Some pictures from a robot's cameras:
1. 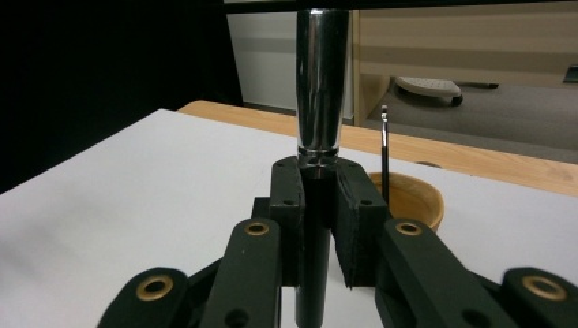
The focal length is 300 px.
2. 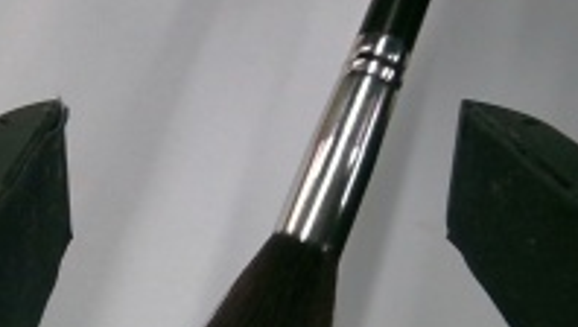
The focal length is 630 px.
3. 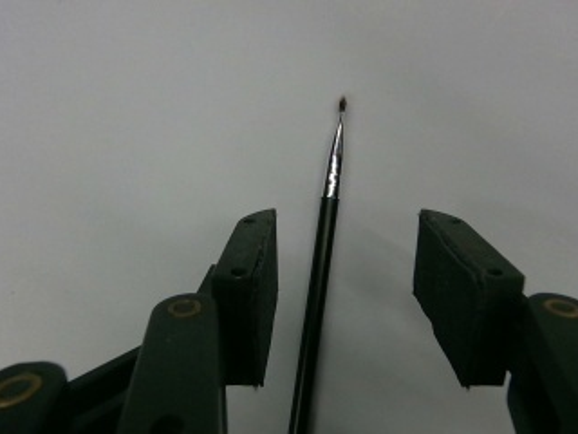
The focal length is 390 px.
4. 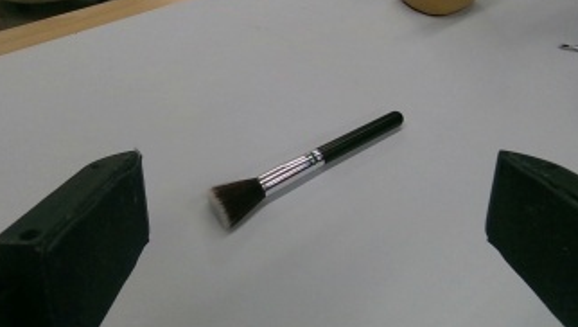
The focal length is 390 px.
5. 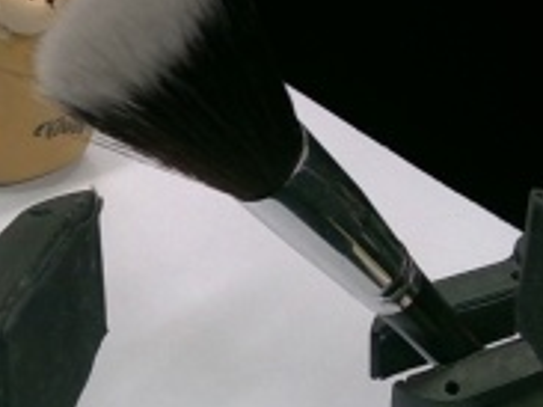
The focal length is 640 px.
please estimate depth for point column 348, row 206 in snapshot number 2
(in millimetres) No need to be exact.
124 mm

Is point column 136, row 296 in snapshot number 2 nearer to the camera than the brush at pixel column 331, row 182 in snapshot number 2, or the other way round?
the brush at pixel column 331, row 182 in snapshot number 2

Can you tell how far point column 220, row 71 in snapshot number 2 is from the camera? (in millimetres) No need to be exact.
232 mm

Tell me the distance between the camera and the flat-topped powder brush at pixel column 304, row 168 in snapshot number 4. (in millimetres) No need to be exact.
246 mm

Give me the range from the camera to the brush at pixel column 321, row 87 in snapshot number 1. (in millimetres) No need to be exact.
74 mm

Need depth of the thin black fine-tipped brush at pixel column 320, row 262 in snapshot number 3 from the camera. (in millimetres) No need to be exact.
129 mm

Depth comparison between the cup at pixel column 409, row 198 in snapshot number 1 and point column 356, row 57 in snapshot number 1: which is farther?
point column 356, row 57 in snapshot number 1

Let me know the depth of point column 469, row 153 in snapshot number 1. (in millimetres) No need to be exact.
419 mm

